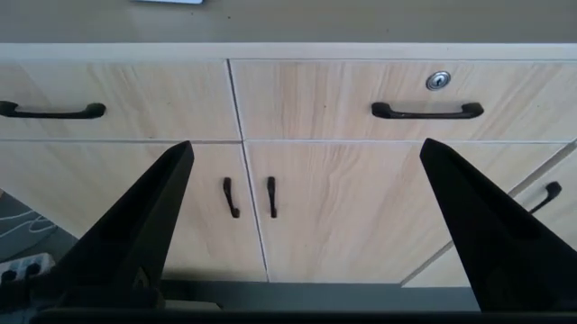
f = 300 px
Between the drawers at pixel [118, 90] and pixel [291, 248], the lens is nearest to the drawers at pixel [118, 90].
In this image, the depth of pixel [202, 100] is roughly 341 millimetres.
The camera sees pixel [429, 67] at a depth of 311 millimetres.
Of pixel [470, 36] and pixel [325, 270], the camera is closer to pixel [470, 36].
Measured from the camera, the farther of pixel [127, 175] and pixel [96, 206] is pixel [96, 206].
